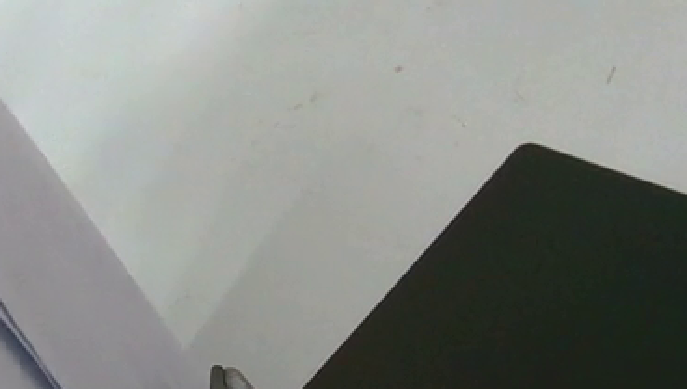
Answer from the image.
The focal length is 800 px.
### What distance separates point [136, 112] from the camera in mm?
514 mm

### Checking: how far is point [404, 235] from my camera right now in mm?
380 mm

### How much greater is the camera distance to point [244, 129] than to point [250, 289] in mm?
79 mm

